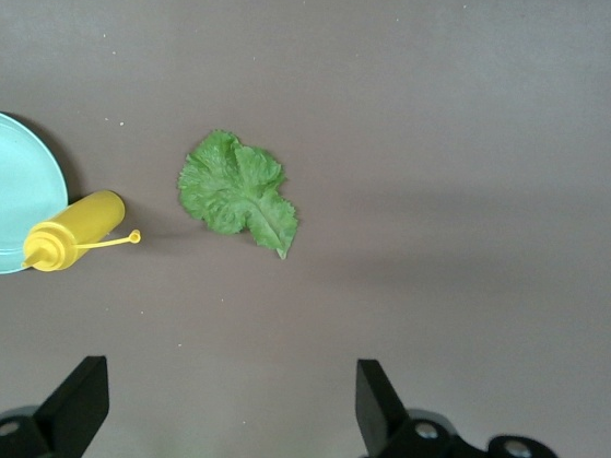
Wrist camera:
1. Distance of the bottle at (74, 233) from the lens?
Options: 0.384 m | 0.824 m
0.384 m
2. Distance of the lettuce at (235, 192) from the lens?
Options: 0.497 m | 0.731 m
0.497 m
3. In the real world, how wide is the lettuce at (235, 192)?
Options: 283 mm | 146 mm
146 mm
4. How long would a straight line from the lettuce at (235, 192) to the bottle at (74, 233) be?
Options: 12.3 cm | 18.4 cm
18.4 cm
